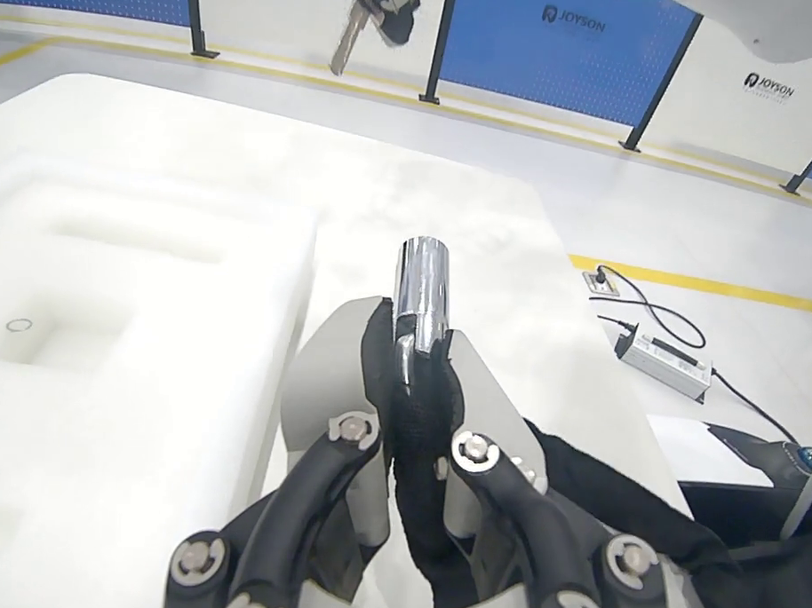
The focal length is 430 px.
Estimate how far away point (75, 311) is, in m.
0.210
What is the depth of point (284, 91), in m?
2.346
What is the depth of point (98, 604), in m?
0.123
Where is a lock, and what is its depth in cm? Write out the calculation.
Position in the image: (425, 281)
Edge pixels: (394, 295), (449, 294)
Apparent size = √((449 - 394)² + (295 - 294)²) = 55 px
Real size ≈ 1.7 cm
Distance from the camera = focal length × real size / apparent size = 430 × 1.7 / 55 = 13.3 cm
